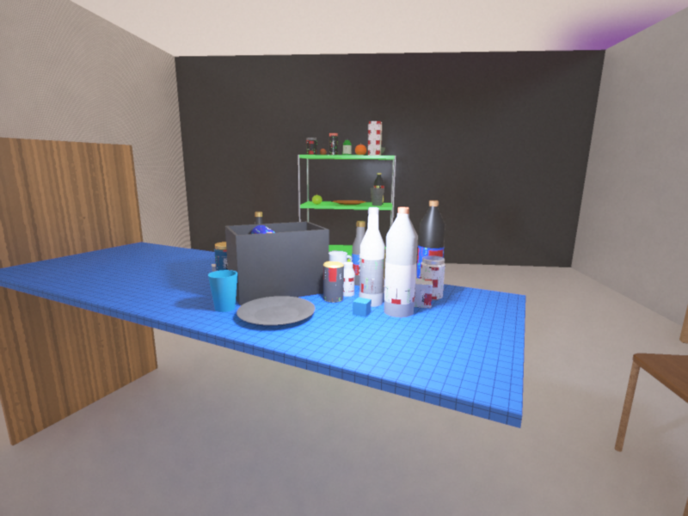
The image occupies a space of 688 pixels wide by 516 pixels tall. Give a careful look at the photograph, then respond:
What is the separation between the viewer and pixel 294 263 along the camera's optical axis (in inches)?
47.80

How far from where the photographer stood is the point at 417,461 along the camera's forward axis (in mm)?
1595

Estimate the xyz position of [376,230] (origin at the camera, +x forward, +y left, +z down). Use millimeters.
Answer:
(1139, -97, -84)

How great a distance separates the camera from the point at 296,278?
122.8 cm

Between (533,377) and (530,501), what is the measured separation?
0.970 metres

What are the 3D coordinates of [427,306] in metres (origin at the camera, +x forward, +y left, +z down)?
(1.163, -0.259, 0.150)

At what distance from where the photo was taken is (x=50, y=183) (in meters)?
1.672

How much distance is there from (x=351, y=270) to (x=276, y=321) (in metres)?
0.324

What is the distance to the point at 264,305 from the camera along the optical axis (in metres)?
1.148

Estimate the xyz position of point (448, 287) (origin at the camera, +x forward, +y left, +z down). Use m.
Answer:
(1.365, -0.379, 0.107)

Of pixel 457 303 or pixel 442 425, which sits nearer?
pixel 457 303

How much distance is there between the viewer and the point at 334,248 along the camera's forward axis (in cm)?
267.0

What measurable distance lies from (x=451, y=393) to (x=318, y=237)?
668 millimetres

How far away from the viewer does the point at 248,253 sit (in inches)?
44.97

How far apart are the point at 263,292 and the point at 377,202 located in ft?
4.670

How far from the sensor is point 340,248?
2.645 meters

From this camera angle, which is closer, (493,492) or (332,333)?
(332,333)

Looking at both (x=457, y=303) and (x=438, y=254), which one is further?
(x=438, y=254)

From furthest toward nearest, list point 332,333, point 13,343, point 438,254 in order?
point 13,343 → point 438,254 → point 332,333

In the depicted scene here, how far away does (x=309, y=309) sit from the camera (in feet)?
3.628

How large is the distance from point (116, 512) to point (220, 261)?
3.164 feet

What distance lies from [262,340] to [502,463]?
127.6 cm

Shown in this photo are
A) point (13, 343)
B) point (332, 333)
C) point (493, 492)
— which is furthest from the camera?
point (13, 343)
